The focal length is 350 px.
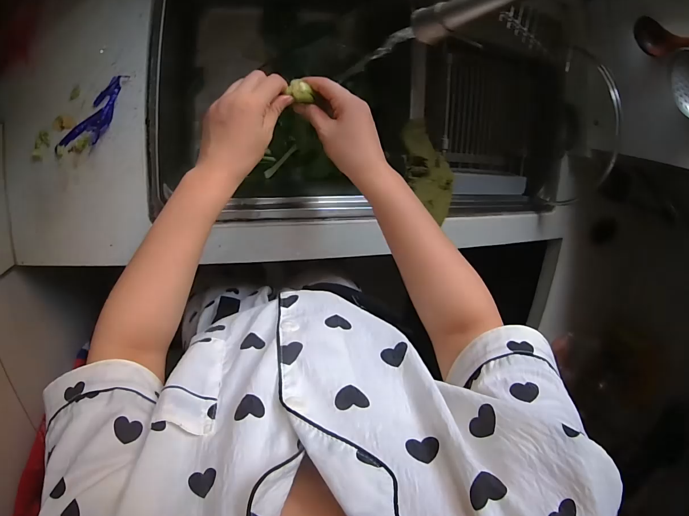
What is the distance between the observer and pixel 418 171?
1.738 ft

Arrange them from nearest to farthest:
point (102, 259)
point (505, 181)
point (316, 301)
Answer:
point (316, 301) → point (102, 259) → point (505, 181)

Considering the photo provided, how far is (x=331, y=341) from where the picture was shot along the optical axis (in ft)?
0.941

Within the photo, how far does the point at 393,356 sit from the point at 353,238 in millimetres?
270

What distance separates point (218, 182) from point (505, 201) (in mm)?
528

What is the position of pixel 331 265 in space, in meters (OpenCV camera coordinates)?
(-0.029, 0.016, 0.758)

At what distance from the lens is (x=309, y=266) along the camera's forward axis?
733mm

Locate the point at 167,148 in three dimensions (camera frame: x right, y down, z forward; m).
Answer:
(-0.318, -0.192, 0.549)

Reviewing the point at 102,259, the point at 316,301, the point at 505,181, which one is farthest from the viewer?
the point at 505,181

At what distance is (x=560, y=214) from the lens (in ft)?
2.146

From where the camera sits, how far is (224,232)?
1.562 feet

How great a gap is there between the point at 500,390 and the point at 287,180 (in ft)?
1.779

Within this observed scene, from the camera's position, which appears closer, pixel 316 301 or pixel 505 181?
pixel 316 301

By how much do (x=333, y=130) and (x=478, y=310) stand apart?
0.773 ft

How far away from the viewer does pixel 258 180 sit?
2.090 feet

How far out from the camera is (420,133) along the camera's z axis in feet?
1.729

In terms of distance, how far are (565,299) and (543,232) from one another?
0.229 m

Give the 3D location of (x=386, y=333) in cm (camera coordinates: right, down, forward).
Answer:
(3.8, 6.9, 31.3)

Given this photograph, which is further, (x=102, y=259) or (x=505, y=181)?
(x=505, y=181)

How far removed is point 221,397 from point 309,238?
0.302 metres

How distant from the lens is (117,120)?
36.6 centimetres

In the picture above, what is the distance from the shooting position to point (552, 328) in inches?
30.50
